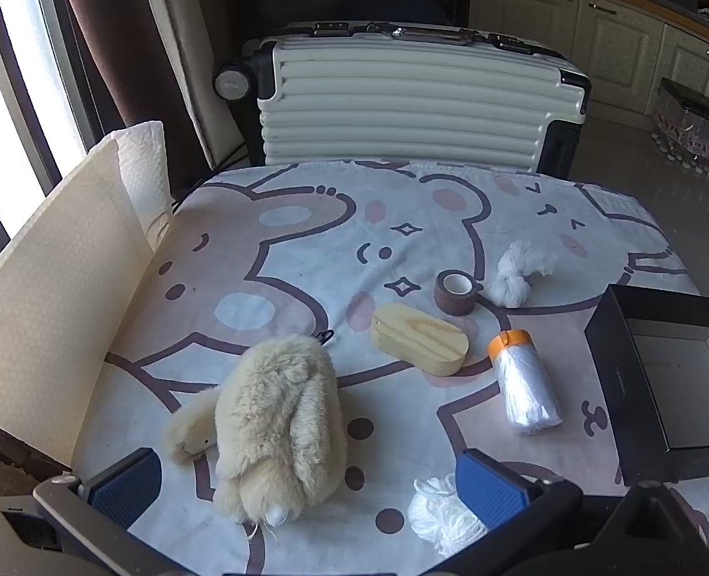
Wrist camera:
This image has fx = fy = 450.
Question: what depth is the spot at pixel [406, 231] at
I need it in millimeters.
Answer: around 542 mm

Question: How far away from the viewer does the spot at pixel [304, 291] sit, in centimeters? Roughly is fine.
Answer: around 47 cm

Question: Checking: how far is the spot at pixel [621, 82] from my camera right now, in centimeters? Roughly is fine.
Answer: around 127 cm

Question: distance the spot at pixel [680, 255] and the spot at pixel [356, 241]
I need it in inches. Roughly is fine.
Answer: around 33 in

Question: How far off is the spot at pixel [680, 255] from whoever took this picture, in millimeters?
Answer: around 848 mm

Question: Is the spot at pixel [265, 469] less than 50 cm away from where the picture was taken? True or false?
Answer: true

